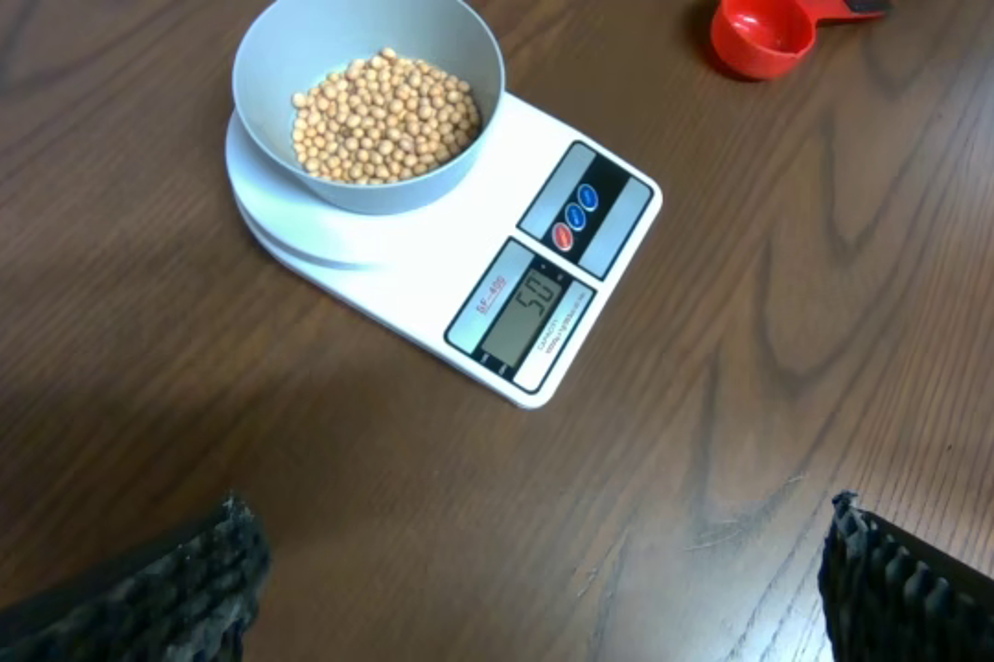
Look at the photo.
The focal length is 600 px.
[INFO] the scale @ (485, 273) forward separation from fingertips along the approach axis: 0.222 m
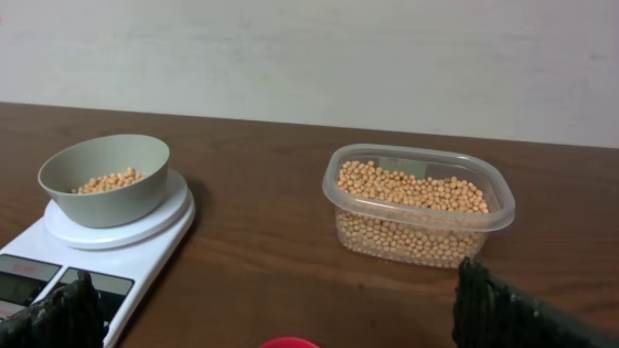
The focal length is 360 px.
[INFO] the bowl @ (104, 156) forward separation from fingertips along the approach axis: 0.295 m
